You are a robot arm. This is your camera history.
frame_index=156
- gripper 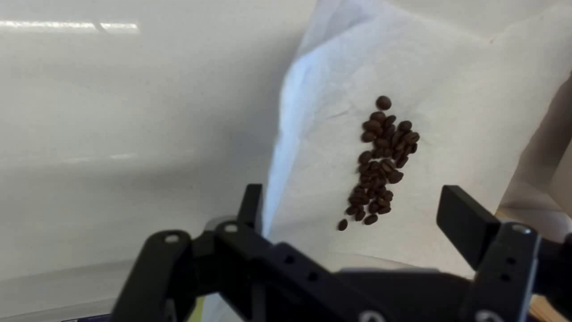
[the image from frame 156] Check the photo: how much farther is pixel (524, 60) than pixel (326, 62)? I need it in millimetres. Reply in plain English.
By about 44 mm.
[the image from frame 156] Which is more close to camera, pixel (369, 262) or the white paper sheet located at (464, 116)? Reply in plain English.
Should be the white paper sheet located at (464, 116).
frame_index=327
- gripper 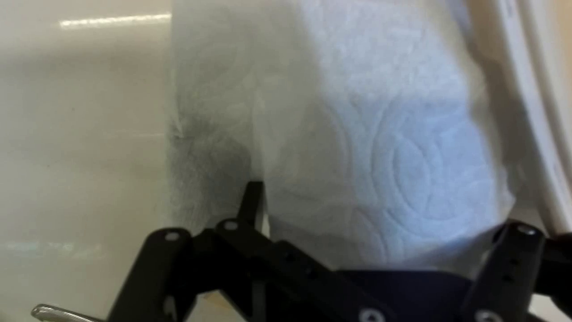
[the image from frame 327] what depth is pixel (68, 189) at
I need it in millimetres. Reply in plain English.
It's roughly 178 mm from the lens.
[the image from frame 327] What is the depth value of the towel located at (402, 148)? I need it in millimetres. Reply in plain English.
Roughly 127 mm from the viewpoint.
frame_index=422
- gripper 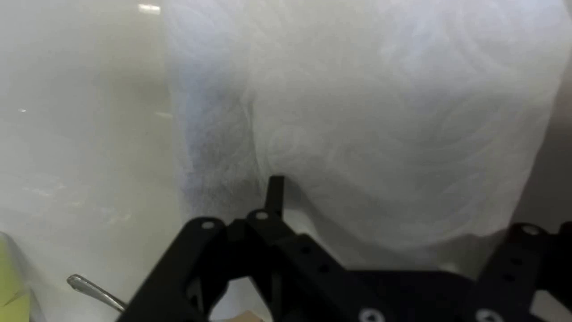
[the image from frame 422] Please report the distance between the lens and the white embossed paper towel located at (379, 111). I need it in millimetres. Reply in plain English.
Its depth is about 138 mm.
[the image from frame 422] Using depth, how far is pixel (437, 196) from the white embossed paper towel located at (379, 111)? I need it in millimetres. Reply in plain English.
It's about 47 mm.
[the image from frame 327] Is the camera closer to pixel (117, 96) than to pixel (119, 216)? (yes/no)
yes
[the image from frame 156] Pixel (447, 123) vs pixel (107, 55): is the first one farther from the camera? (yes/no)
yes
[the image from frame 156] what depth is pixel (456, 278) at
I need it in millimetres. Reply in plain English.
93 mm.
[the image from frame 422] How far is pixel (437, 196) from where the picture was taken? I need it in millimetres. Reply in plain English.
The depth is 146 mm.
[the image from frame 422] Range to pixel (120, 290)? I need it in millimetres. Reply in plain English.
It's roughly 265 mm from the lens.
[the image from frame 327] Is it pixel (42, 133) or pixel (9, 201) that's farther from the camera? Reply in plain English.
Farther: pixel (9, 201)
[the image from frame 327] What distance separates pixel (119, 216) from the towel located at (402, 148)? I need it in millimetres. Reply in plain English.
Close to 155 mm.
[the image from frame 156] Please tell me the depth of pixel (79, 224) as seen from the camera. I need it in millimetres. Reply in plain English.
Depth: 192 mm.
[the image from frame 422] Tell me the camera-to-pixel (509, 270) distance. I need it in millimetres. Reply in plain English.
The depth is 89 mm.
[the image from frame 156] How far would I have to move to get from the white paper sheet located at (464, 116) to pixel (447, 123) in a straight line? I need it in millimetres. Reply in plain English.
Just about 14 mm.
